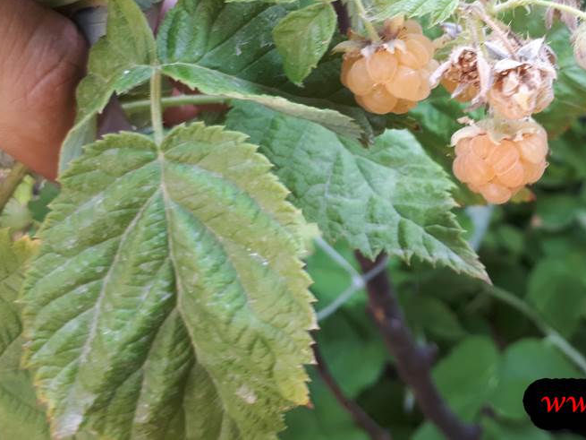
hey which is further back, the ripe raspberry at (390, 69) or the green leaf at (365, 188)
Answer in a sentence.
That's the green leaf.
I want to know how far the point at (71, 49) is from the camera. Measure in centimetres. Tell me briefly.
25 cm from the camera.
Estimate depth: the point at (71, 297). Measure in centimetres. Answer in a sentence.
That's 22 cm.
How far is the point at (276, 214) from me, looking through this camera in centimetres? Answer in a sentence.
I'd say 22 cm.
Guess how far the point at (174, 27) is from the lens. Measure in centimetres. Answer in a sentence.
It's 24 cm away.
